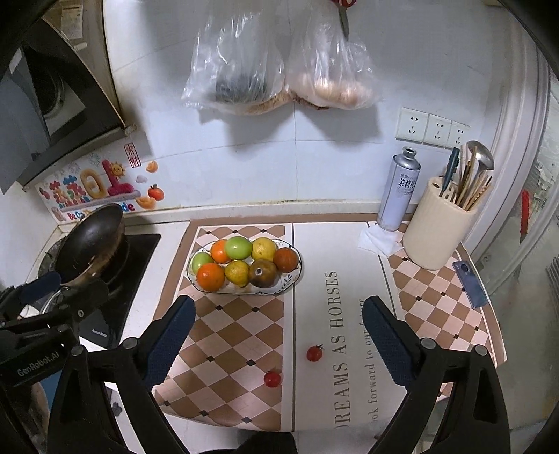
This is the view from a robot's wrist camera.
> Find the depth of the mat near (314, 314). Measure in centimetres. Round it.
43
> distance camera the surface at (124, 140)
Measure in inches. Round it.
18
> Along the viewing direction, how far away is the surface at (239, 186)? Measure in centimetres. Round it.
59
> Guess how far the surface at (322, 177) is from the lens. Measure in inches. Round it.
22
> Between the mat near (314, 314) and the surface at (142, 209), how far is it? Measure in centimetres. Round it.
65
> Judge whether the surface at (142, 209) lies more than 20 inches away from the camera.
yep
